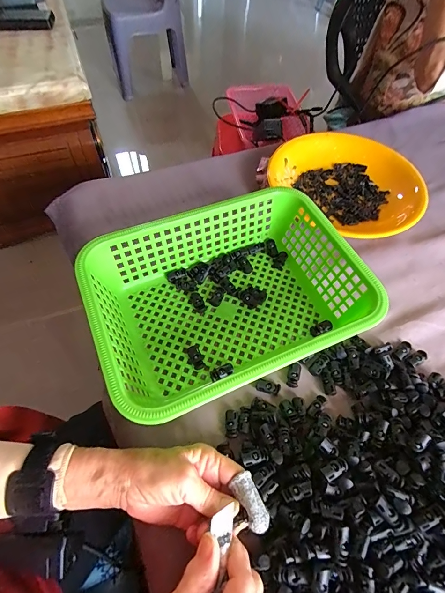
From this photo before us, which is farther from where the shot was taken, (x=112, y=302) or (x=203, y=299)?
(x=203, y=299)

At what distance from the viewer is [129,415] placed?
0.272 meters

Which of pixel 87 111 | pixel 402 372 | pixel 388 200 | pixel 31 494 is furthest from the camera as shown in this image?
pixel 87 111

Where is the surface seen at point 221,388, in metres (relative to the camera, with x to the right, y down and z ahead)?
(-0.001, 0.081, 0.286)

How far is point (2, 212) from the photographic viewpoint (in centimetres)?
91.9

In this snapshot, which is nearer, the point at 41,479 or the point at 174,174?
the point at 41,479

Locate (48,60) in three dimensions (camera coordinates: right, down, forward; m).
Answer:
(-0.414, -0.559, 0.763)

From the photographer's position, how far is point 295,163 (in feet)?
1.829

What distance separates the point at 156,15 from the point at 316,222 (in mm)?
1487

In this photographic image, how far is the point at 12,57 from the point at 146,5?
112.8cm

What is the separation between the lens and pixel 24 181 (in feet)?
2.881

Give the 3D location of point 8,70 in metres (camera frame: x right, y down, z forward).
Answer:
(-0.486, -0.513, 0.730)

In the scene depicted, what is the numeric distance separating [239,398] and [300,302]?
15.1cm

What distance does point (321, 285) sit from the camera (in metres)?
0.422

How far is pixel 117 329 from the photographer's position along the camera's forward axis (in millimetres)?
348

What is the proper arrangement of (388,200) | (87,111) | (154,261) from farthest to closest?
(87,111), (388,200), (154,261)

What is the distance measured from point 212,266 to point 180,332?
10.2 cm

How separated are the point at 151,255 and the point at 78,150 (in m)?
0.655

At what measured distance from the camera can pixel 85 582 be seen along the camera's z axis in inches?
15.09

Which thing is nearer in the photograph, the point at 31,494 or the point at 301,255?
the point at 31,494

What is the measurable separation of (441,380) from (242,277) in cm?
26.5

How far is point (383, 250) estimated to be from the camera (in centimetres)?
47.8

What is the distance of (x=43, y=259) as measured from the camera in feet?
3.546
